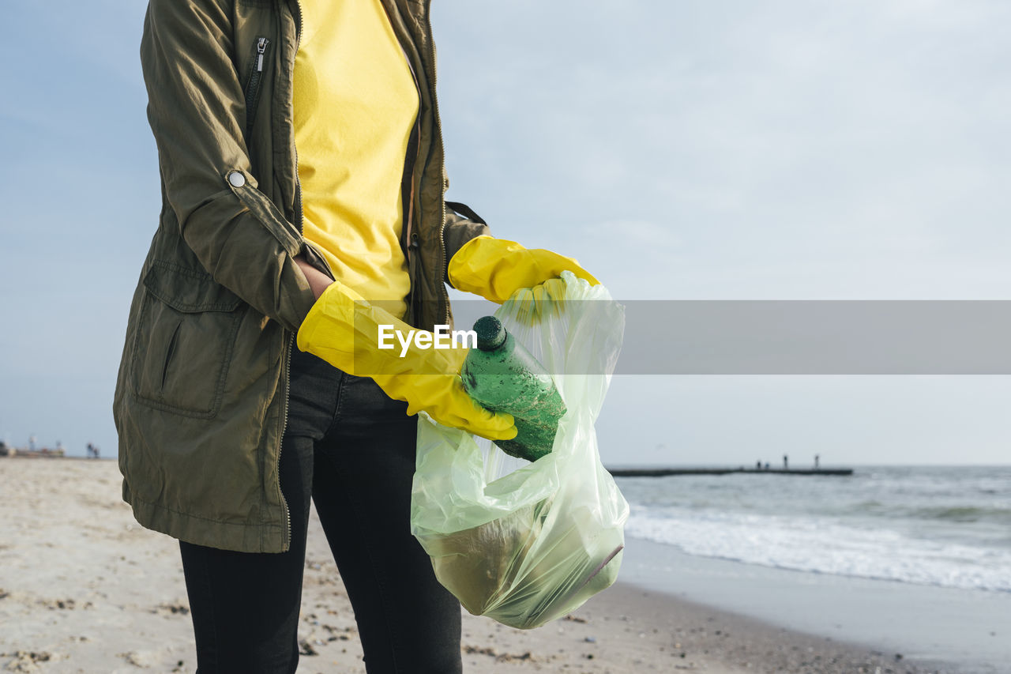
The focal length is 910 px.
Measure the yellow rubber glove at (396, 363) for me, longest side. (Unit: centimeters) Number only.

27.3

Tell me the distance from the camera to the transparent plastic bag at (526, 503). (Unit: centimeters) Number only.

106.1

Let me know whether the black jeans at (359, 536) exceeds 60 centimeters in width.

no

